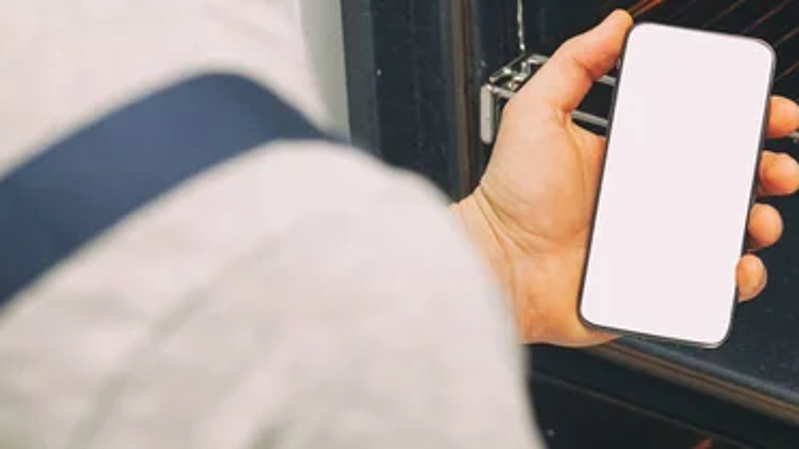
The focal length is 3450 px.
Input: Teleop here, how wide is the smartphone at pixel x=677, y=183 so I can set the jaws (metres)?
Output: approximately 0.07 metres
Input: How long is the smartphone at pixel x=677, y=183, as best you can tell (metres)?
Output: approximately 0.14 metres
